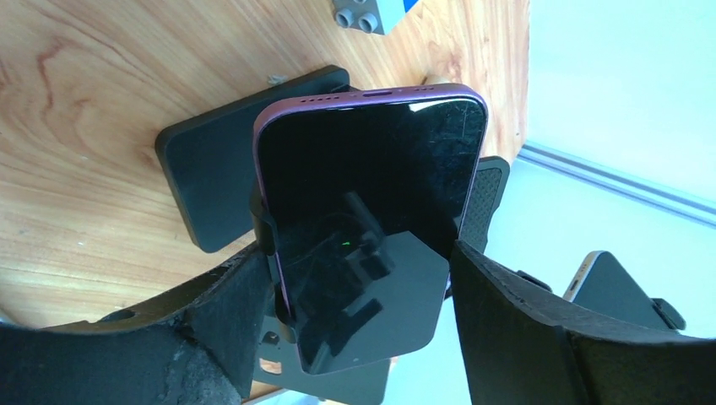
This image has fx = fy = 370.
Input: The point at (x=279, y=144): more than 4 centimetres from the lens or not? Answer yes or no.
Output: yes
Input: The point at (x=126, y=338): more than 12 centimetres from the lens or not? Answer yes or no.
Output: no
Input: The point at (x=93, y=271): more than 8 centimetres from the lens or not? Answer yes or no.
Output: yes
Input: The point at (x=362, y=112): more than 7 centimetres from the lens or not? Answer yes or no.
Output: yes
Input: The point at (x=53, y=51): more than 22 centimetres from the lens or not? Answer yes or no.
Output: no
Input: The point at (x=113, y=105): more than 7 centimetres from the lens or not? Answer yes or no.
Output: yes
